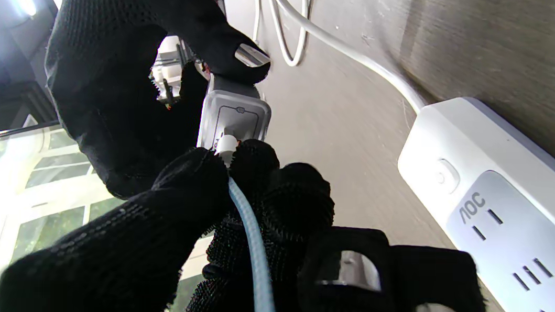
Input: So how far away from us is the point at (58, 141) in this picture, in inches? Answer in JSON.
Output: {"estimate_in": 38}
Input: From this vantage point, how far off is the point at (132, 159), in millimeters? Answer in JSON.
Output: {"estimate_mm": 139}
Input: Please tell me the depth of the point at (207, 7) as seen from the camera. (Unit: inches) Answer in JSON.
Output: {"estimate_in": 5}
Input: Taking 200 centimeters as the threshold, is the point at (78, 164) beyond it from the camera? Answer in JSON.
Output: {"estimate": false}
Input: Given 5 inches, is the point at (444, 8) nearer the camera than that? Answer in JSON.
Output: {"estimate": false}
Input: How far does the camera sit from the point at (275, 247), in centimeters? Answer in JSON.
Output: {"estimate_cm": 8}
